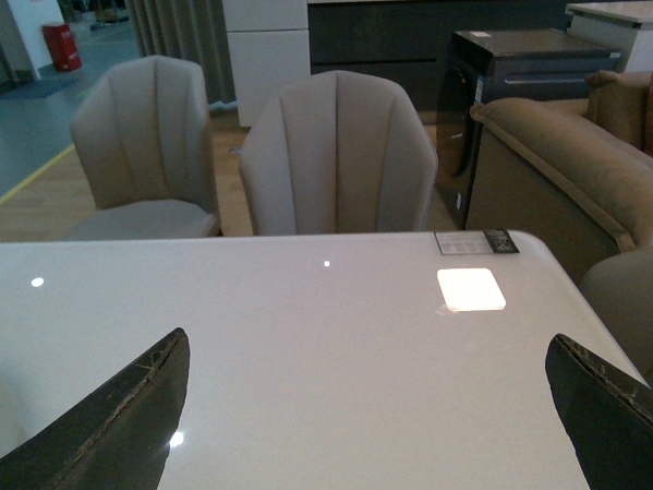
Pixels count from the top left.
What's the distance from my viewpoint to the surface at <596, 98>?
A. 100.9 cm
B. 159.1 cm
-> B
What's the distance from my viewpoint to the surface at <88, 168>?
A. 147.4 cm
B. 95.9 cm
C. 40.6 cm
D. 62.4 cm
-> A
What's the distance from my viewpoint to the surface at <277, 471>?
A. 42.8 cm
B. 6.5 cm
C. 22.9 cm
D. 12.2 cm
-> A
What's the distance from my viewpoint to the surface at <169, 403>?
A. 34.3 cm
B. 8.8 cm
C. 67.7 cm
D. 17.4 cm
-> B
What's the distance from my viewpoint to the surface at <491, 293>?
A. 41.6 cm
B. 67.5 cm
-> B
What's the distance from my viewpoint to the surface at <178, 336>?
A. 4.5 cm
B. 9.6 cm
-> B
